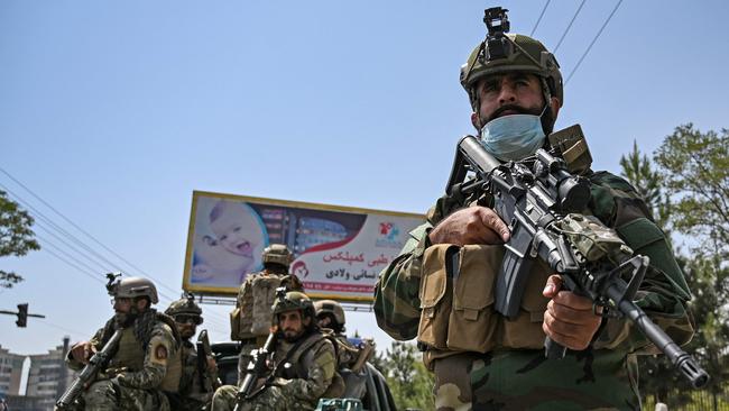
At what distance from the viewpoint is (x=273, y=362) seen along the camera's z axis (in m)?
5.89

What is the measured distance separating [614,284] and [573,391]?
1.80 ft

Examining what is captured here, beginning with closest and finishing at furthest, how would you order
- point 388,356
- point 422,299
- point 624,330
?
1. point 624,330
2. point 422,299
3. point 388,356

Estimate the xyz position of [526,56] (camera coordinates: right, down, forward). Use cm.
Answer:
(63, -58, 258)

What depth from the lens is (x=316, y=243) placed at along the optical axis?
26.3m

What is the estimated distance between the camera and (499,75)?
2635 mm

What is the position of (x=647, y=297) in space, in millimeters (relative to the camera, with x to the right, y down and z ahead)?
(827, 267, 1928)

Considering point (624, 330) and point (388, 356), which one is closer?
point (624, 330)

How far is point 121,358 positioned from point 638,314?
541 centimetres

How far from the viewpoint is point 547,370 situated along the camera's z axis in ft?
6.71

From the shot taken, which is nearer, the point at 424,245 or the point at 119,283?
the point at 424,245

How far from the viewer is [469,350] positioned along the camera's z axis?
220cm

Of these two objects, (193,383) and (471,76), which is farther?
(193,383)

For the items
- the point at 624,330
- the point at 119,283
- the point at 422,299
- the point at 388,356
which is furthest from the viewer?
the point at 388,356

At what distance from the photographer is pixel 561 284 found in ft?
5.83

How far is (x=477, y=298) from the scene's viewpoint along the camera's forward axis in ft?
7.22

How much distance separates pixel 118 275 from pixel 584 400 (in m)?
5.28

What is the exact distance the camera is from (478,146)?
105 inches

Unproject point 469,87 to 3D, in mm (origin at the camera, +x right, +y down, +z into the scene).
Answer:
(444, -501, 2793)

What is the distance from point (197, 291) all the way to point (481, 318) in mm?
23467

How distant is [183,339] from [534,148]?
5.82 m

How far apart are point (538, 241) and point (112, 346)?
16.3 feet

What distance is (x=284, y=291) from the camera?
604 centimetres
